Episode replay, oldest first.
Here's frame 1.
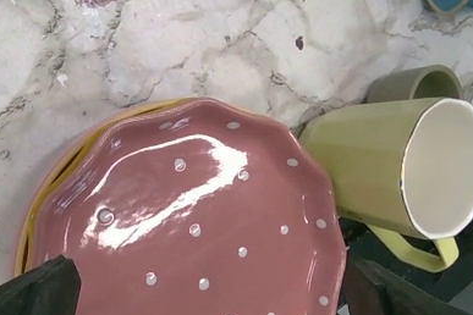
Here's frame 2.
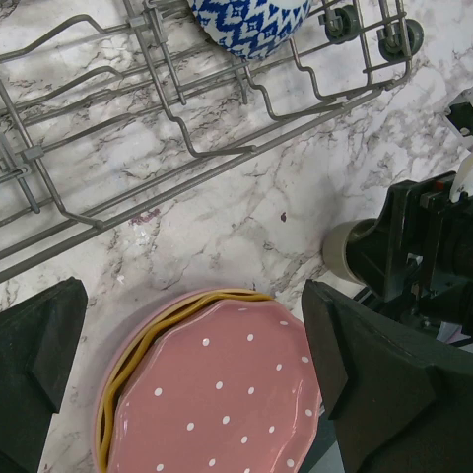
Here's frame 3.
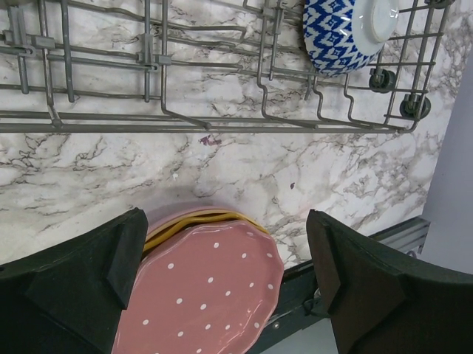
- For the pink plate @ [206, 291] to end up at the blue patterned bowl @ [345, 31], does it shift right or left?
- Right
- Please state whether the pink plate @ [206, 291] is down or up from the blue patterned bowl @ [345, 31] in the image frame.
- Down
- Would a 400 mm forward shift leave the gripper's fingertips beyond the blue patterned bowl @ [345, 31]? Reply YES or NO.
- YES
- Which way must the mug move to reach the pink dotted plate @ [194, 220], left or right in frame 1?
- Left
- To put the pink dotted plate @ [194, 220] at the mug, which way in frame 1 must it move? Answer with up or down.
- Up
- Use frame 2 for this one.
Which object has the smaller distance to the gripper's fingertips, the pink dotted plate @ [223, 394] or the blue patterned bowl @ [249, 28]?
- The pink dotted plate
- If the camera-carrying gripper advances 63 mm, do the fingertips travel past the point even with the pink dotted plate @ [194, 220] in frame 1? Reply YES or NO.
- NO
